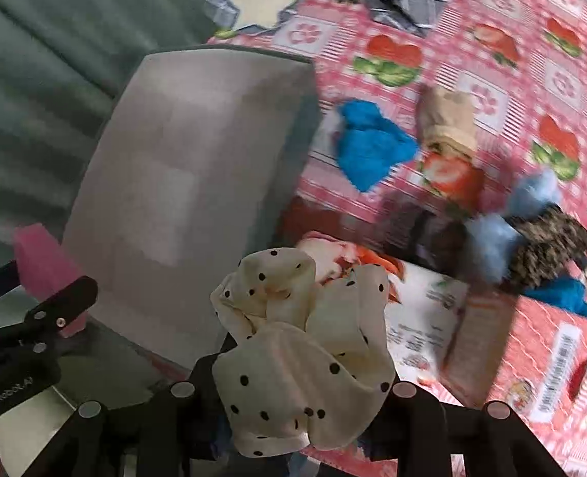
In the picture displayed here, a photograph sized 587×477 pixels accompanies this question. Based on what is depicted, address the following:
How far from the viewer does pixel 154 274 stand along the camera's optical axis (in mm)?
248

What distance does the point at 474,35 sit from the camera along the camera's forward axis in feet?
1.063

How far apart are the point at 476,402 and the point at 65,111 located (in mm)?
852

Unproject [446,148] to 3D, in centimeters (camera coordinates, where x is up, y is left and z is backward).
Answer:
(9.2, -15.5, -28.5)

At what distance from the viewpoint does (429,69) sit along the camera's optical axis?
0.326 metres

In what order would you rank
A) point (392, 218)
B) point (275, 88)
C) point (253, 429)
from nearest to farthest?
point (253, 429) → point (275, 88) → point (392, 218)

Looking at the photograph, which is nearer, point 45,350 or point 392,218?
point 45,350

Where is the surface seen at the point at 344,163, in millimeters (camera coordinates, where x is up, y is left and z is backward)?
(74, -50, -300)

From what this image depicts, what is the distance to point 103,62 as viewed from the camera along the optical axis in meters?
0.588

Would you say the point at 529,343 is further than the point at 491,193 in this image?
No

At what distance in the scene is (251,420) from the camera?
0.238 feet

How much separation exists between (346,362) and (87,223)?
0.295 metres

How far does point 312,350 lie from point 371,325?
2.1 centimetres

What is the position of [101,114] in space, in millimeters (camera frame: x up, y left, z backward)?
(319, 490, -653)

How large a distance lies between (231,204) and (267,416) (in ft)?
0.613

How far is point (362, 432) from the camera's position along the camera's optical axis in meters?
0.070

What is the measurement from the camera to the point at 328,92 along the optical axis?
342mm

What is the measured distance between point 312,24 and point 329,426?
453 mm

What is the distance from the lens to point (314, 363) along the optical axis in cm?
7.4

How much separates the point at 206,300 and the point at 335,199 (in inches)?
6.53

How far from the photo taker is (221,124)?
0.843 feet

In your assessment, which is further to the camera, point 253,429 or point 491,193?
point 491,193

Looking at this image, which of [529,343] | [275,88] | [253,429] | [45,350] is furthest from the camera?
[275,88]
